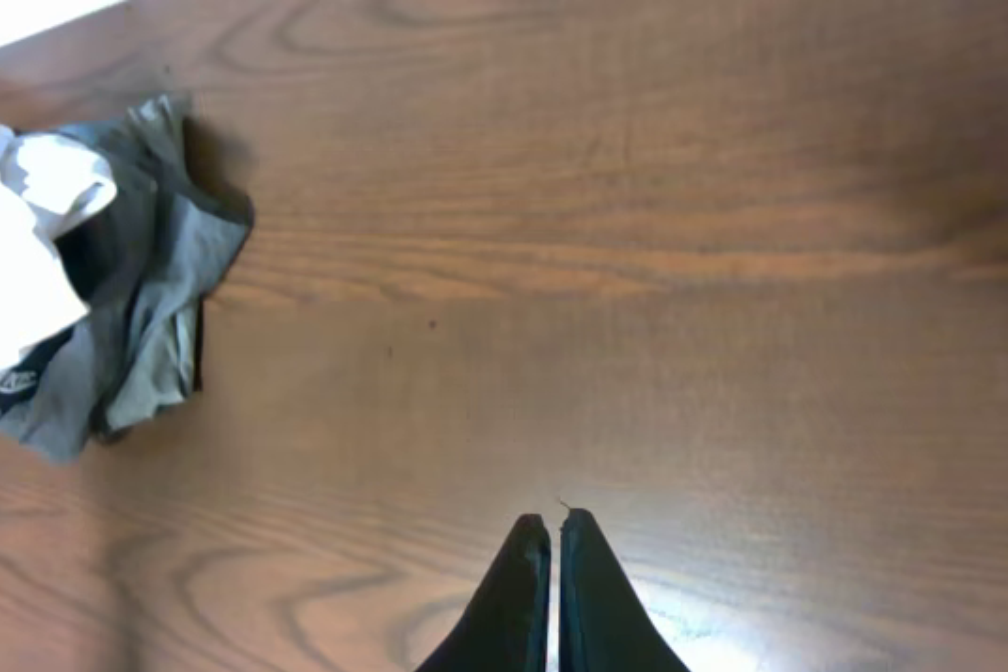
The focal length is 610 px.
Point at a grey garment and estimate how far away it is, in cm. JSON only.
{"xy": [149, 255], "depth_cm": 47.5}
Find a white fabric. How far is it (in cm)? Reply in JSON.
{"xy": [36, 181], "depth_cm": 43.4}
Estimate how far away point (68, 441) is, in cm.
47.8
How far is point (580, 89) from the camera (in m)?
0.402
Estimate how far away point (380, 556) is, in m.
0.399
